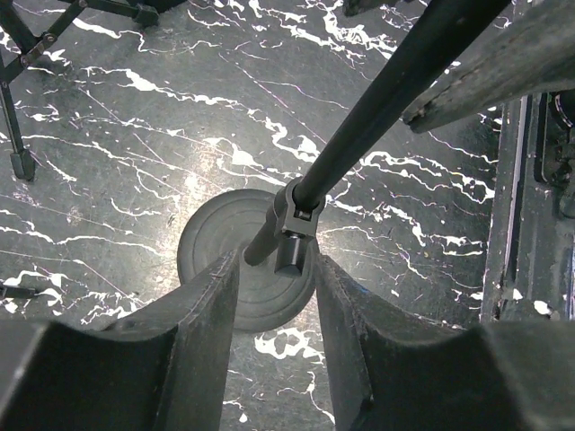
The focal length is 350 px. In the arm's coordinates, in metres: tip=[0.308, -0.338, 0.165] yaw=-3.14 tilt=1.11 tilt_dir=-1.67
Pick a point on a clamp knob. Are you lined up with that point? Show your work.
Clamp knob: pixel (291, 250)
Spot straight below the gripper: (275, 261)
Gap right in the image ≈ 0.006 m
Gap up in the image ≈ 0.004 m
Image right, in the arm's axes = (cos(yaw), sin(yaw)) = (cos(-3.14), sin(-3.14)) = (-1.000, -0.002)
Image up, in the arm's axes = (-sin(yaw), cos(yaw)) = (0.002, -1.000)
Move = gap right × image right + gap up × image up = 0.006 × (-1.000, -0.002) + 0.004 × (0.002, -1.000) = (-0.006, -0.004) m
Target = tip + move = (0.308, -0.338) + (-0.006, -0.004) = (0.302, -0.342) m
Distance to move = √((-0.006)² + (-0.004)²) = 0.007 m
Lined up (within 0.02 m)? 0.007 < 0.02, so yes
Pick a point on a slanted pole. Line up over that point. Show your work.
Slanted pole: pixel (376, 99)
Spot straight below the gripper: (275, 261)
Gap right in the image ≈ 0.011 m
Gap up in the image ≈ 0.034 m
Image right, in the arm's axes = (cos(yaw), sin(yaw)) = (cos(-3.14), sin(-3.14)) = (-1.000, -0.002)
Image up, in the arm's axes = (-sin(yaw), cos(yaw)) = (0.002, -1.000)
Move = gap right × image right + gap up × image up = 0.011 × (-1.000, -0.002) + 0.034 × (0.002, -1.000) = (-0.011, -0.034) m
Target = tip + move = (0.308, -0.338) + (-0.011, -0.034) = (0.297, -0.372) m
Distance to move = √((-0.011)² + (-0.034)²) = 0.036 m
Lined up before the move (within 0.02 m)? 0.036 ≥ 0.02, so no
